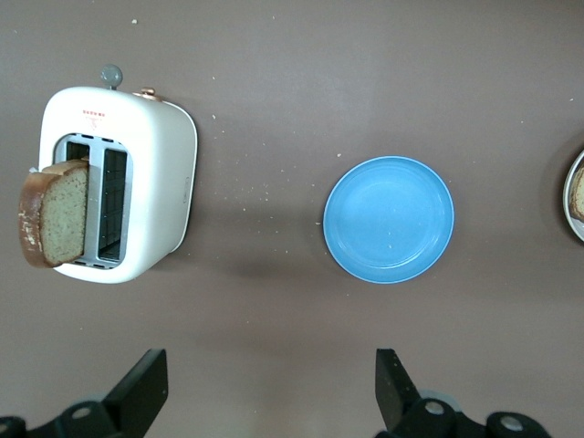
**Question:** How far past the fingertips, in the pointing direction, is the blue plate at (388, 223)?
**Answer:** about 394 mm

**Question:** how much do we shift the wrist sideways to center the fingers on the bread slice at (53, 195)
**Answer:** left 225 mm

**Question:** how much do we translate the arm in the plane normal to the approach direction to target the toaster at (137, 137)
**Answer:** left 160 mm, up 135 mm

**Question:** lateral/vertical alignment correction for the blue plate
**Answer:** right 156 mm, up 28 mm

**Question:** Given the gripper's current pointing direction, how far ahead of the fingertips is the bread slice at (53, 195)?
**Answer:** about 183 mm

**Question:** If the hand keeps moving straight where it points, how far until the fingertips are level with the toaster?
**Answer:** about 227 mm

